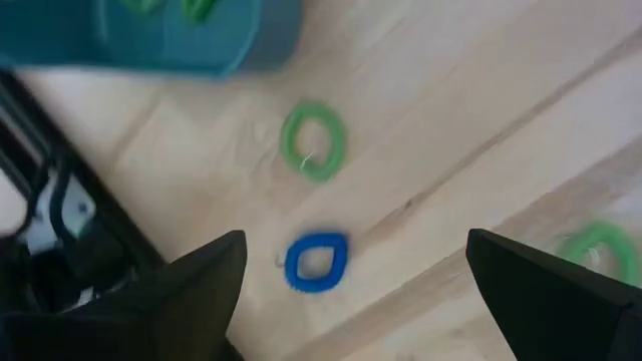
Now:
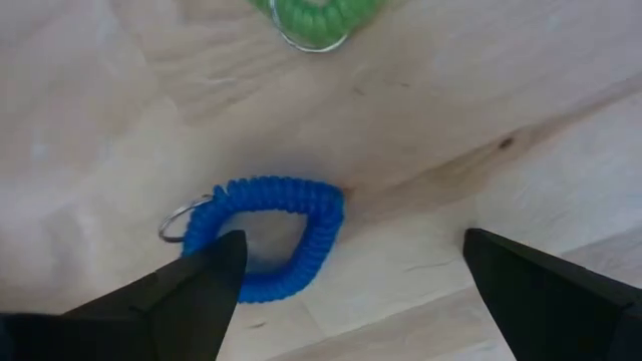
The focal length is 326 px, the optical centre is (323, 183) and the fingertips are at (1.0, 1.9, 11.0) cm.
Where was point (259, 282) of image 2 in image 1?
[317, 281]
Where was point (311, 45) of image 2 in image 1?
[321, 180]
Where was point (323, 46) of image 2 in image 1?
[325, 180]
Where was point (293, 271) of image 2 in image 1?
[331, 274]
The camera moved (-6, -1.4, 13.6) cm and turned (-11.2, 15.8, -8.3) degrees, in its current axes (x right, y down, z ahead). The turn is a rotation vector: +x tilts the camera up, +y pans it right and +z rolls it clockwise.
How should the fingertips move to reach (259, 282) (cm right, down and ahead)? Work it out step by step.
Same point in image 1: (317, 281)
Lens distortion: small
Without the rotation = (317, 281) rotated by (11.2, -15.8, 8.3) degrees = (216, 209)
Parallax in y = 209 - 282 = -73 px
Pixels from centre = 209 - 183 = 26 px
Depth = (focal length × move down - pixels from centre × move ahead) / parallax = (326 × (-1.4) - 26 × 13.6) / (-73) = (-456.4 - 353.6) / (-73) = -810 / (-73) = 11.1 cm
Right of the camera = (x - centre x) × depth / focal length = (259 - 323) × 11.1 / 326 = -2.2 cm
Down from the camera = (y - centre y) × depth / focal length = (282 - 183) × 11.1 / 326 = 3.4 cm
From the fingertips = (right, down, depth) - fingertips = (-2.2, 3.4, 11.1) - (1.0, 1.9, 11.0) = (-3.2, 1.5, 0.1) cm
If I closed now, would that point be between the fingertips? maybe
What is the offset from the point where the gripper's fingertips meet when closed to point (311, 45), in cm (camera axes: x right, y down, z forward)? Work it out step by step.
Same point in image 1: (321, 180)
Lens distortion: small
Without the rotation = (321, 180) rotated by (11.2, -15.8, 8.3) degrees = (233, 107)
Parallax in x = 233 - 311 = -78 px
Pixels from centre = 233 - 323 = -90 px
Depth = (focal length × move right - pixels from centre × move ahead) / parallax = (326 × (-6) - (-90) × 13.6) / (-78) = (-1956 - (-1224)) / (-78) = -732 / (-78) = 9.4 cm
Right of the camera = (x - centre x) × depth / focal length = (311 - 323) × 9.4 / 326 = -0.3 cm
Down from the camera = (y - centre y) × depth / focal length = (45 - 183) × 9.4 / 326 = -4.0 cm
From the fingertips = (right, down, depth) - fingertips = (-0.3, -4.0, 9.4) - (1.0, 1.9, 11.0) = (-1.3, -5.9, -1.6) cm
If I closed now, would that point be between the fingertips? no
